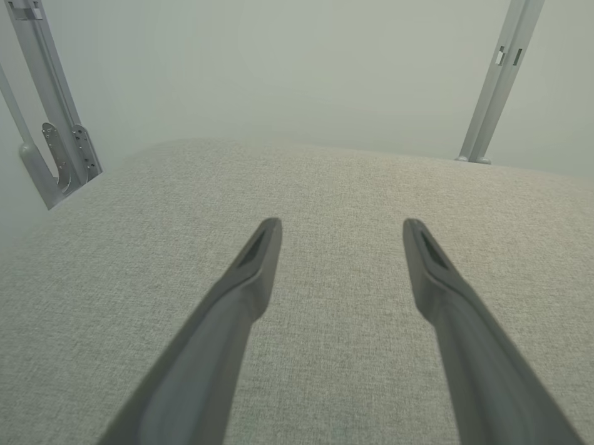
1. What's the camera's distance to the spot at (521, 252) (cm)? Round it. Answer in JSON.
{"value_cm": 24}
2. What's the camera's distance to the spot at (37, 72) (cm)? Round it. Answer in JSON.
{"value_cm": 65}
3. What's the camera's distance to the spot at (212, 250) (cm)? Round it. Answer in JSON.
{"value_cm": 25}
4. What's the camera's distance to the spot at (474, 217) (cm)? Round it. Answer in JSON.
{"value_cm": 28}
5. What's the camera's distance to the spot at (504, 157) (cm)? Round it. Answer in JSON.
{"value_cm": 67}
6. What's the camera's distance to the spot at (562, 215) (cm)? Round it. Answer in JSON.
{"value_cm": 28}
